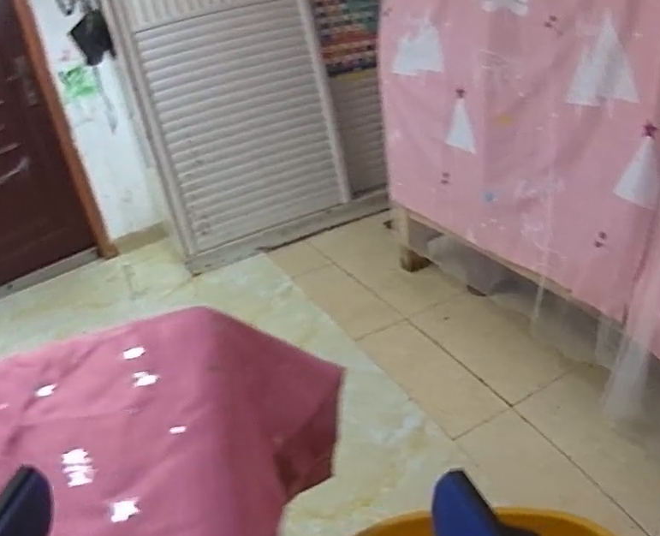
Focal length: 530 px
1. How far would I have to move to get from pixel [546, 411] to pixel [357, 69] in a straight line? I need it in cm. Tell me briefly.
The estimated distance from pixel [357, 69] to pixel [546, 411] is 162.3 cm.
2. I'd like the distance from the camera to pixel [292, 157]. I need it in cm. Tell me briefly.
Pixel [292, 157] has a depth from the camera of 218.0 cm.
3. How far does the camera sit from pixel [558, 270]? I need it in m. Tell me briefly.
Looking through the camera, pixel [558, 270] is about 1.204 m away.
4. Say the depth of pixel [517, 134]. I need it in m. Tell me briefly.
The camera sees pixel [517, 134] at a depth of 1.250 m.
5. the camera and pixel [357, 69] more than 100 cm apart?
Yes
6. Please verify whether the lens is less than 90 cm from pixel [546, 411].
No
